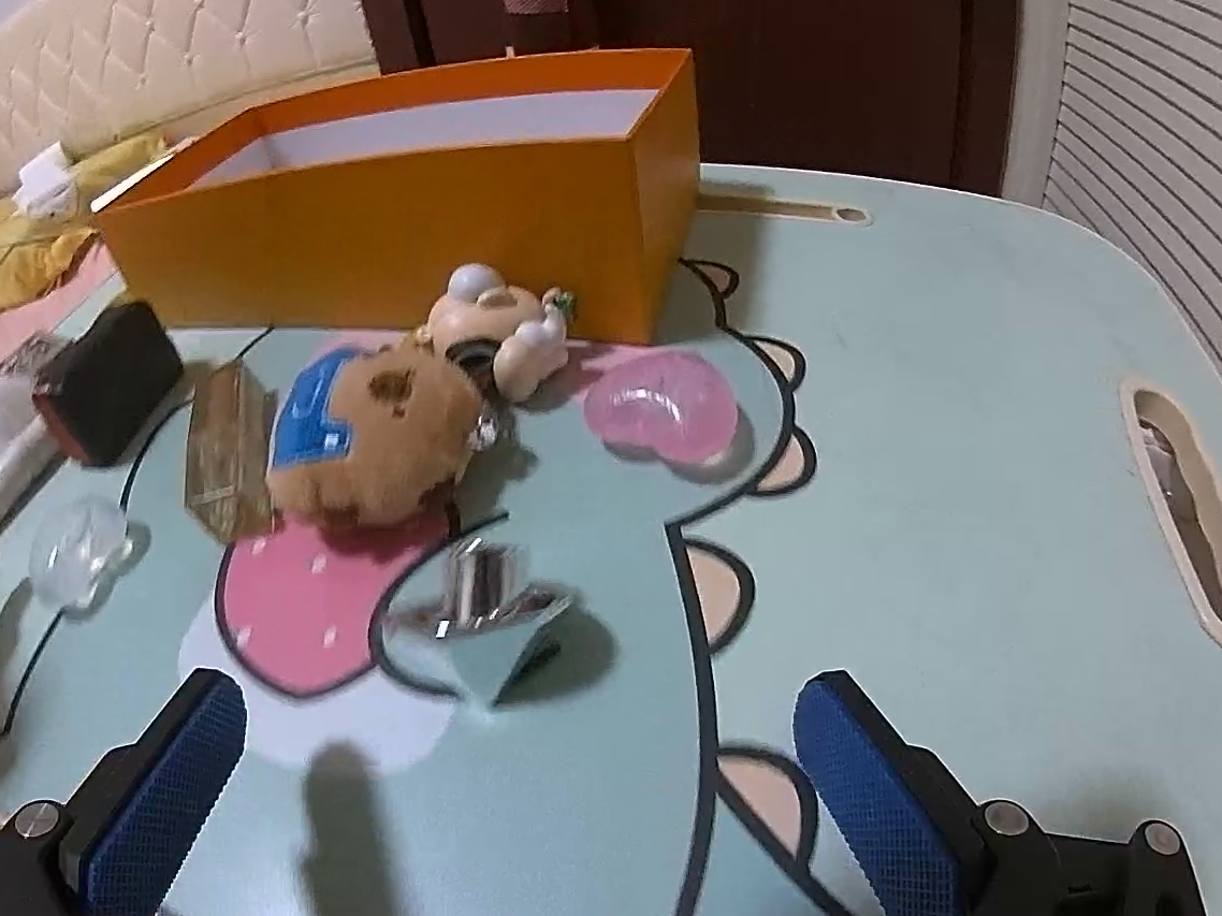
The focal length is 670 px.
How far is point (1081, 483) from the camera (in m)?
0.135
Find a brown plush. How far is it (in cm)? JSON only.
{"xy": [374, 436], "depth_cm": 14.8}
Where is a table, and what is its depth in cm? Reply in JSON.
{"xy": [948, 415], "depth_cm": 16.1}
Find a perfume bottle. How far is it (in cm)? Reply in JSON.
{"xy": [229, 447], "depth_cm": 17.8}
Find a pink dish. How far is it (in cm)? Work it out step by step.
Pixel: (664, 415)
Endpoints: (593, 385), (738, 421)
Size in the image = √((738 − 593)² + (421 − 385)²) = 149 px
Real size ≈ 3.9 cm
Depth = focal length × real size ÷ size in the image = 670 × 3.9 ÷ 149 = 17.5 cm
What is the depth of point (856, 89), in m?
0.591
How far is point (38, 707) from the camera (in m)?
0.144
